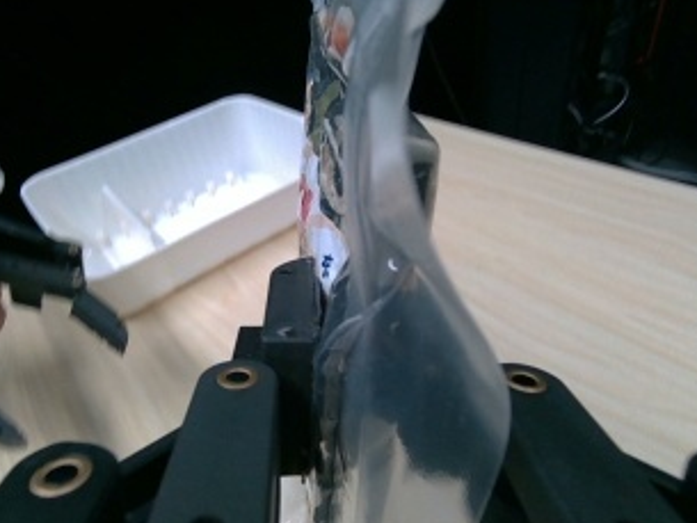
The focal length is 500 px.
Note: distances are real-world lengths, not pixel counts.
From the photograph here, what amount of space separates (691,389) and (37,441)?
1.299 ft

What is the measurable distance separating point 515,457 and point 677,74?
1.881 metres

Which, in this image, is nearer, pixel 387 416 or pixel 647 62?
pixel 387 416

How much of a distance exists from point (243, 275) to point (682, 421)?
0.308 m

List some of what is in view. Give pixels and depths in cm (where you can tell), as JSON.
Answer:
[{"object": "tray", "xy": [195, 149], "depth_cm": 50.9}, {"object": "bag", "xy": [366, 161]}]

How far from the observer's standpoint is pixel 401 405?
0.219ft

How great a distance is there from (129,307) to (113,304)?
0.047ft

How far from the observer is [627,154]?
1716 millimetres

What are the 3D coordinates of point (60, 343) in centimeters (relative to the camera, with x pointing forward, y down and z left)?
(38.0, 6.7, 23.3)

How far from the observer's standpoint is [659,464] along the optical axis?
0.259m

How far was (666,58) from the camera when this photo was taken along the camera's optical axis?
62.75 inches

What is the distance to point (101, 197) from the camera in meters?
0.464

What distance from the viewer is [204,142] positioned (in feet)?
1.682

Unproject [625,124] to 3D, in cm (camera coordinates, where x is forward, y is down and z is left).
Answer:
(164.2, -43.1, -86.2)

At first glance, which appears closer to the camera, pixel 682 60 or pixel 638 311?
pixel 638 311

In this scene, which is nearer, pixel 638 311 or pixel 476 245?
pixel 638 311

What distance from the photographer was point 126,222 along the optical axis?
1.526ft

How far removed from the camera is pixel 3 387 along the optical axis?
1.152ft
